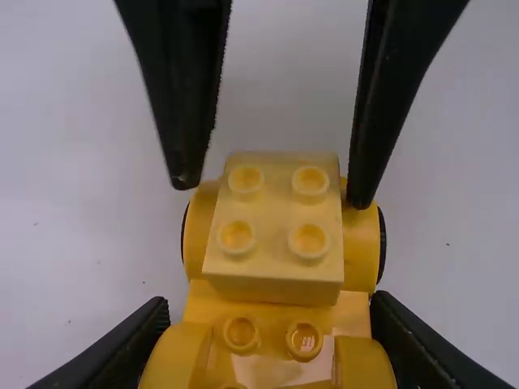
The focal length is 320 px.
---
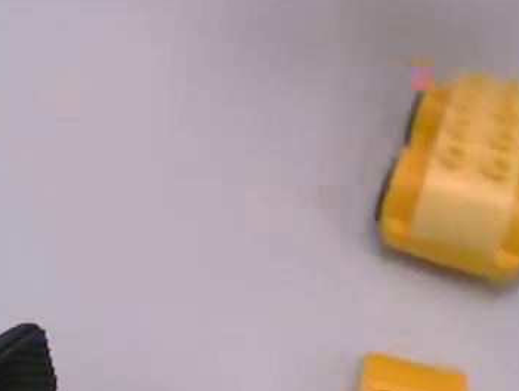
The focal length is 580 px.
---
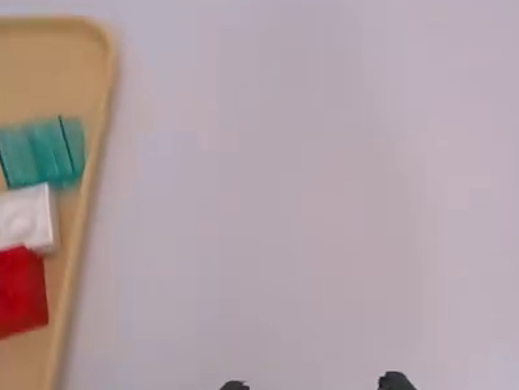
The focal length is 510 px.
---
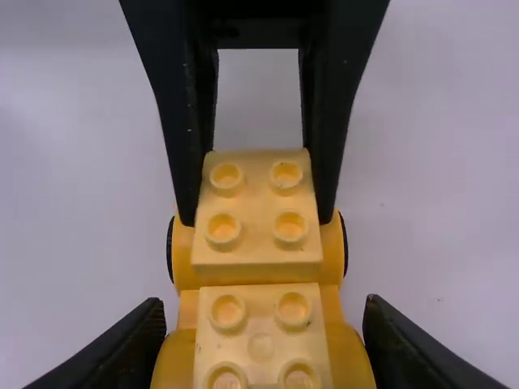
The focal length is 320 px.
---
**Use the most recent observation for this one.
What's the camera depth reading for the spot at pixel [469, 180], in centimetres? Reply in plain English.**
Looking through the camera, the spot at pixel [469, 180] is about 15.6cm away.

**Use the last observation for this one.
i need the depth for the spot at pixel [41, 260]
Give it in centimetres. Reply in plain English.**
The spot at pixel [41, 260] has a depth from the camera of 13.3cm.

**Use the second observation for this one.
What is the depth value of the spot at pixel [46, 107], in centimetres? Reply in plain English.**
The camera sees the spot at pixel [46, 107] at a depth of 29.1cm.

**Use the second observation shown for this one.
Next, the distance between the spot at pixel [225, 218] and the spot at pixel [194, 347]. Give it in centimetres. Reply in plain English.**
The distance of the spot at pixel [225, 218] from the spot at pixel [194, 347] is about 5.6cm.

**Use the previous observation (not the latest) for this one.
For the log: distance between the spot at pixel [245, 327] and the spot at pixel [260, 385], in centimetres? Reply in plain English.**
The distance of the spot at pixel [245, 327] from the spot at pixel [260, 385] is about 2.6cm.

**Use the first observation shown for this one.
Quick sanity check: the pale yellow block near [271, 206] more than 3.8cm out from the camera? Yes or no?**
yes

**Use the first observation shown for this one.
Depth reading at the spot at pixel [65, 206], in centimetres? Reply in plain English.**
The camera is separated from the spot at pixel [65, 206] by 13.6cm.

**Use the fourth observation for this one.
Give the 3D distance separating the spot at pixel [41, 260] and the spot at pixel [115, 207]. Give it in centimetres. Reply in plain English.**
The spot at pixel [115, 207] lies at a distance from the spot at pixel [41, 260] of about 3.6cm.

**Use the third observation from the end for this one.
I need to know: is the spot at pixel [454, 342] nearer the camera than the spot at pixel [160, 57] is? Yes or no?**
yes

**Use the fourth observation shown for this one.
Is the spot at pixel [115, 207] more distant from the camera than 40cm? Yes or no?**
no

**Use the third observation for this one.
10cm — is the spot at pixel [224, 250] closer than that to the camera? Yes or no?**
no

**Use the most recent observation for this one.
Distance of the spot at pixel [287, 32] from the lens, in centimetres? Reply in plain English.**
Seen from the camera, the spot at pixel [287, 32] lies at a depth of 12.0cm.

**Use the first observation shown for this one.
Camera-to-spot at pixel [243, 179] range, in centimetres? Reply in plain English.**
The spot at pixel [243, 179] appears at a camera distance of 8.6cm.

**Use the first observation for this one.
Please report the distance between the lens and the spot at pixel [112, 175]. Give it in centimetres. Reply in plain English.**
The spot at pixel [112, 175] is at a depth of 14.5cm.

